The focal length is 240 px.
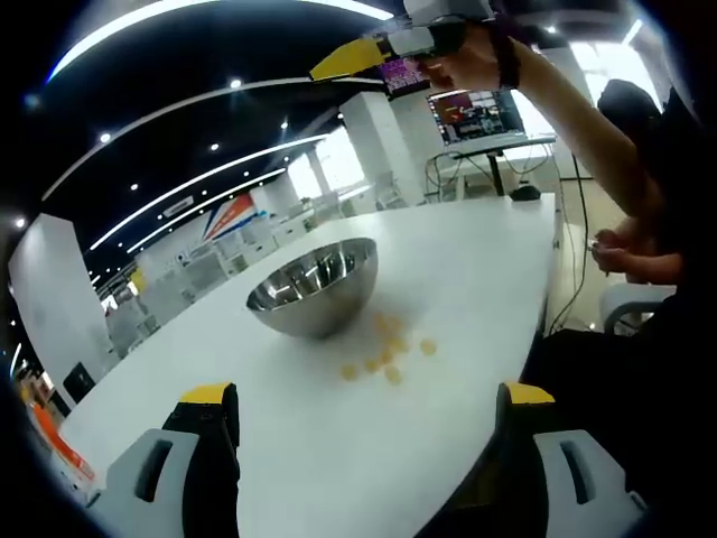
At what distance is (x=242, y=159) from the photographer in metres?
4.288

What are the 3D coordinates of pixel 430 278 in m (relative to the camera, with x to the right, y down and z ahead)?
(0.099, 0.006, 0.365)

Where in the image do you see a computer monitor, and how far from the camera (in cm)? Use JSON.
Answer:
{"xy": [476, 116], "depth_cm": 68.8}

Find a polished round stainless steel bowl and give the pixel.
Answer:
(314, 288)

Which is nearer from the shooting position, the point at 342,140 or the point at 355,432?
the point at 355,432

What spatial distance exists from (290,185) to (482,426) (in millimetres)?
6362

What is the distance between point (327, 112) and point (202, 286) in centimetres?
415.3

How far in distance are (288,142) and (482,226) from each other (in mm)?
5544

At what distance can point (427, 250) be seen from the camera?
18.63 inches

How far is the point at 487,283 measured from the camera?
0.295m

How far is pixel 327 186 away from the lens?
530.8cm

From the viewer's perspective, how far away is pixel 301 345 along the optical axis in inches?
12.70

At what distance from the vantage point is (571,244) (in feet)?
4.330

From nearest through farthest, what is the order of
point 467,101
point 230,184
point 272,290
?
point 272,290, point 467,101, point 230,184

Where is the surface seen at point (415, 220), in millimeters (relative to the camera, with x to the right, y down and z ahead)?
(150, -172, 731)

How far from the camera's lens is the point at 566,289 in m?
1.005

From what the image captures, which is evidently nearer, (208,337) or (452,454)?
(452,454)

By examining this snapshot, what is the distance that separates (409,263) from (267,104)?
13.166 ft

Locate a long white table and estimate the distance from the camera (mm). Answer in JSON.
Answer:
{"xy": [471, 269], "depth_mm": 345}

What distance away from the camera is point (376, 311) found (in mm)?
338
